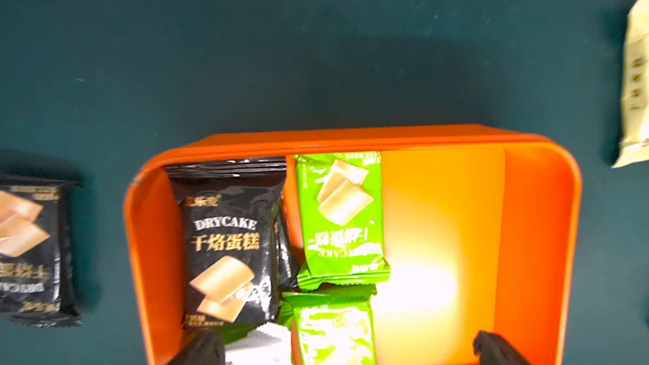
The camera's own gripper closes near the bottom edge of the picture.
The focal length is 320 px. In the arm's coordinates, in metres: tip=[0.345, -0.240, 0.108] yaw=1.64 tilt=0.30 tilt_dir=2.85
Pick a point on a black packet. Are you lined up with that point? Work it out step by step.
Black packet: at (227, 242)
Spot straight below the gripper: (335, 248)
Offset right in the picture ≈ -0.051 m
Offset up in the picture ≈ 0.012 m
Picture right, in the arm's axes = (cos(yaw), sin(yaw)) = (cos(1.64), sin(1.64)) = (-0.069, 0.998)
Picture up, in the arm's axes = (-sin(yaw), cos(yaw)) = (-0.998, -0.069)
Move = offset right × picture right + offset up × picture up = -0.051 × (-0.069, 0.998) + 0.012 × (-0.998, -0.069) = (-0.008, -0.052) m
Target = tip + move = (0.345, -0.240) + (-0.008, -0.052) = (0.337, -0.292) m
Length of the move = √((-0.008)² + (-0.052)²) = 0.053 m
Lined up (within 0.02 m)? 0.053 ≥ 0.02, so no
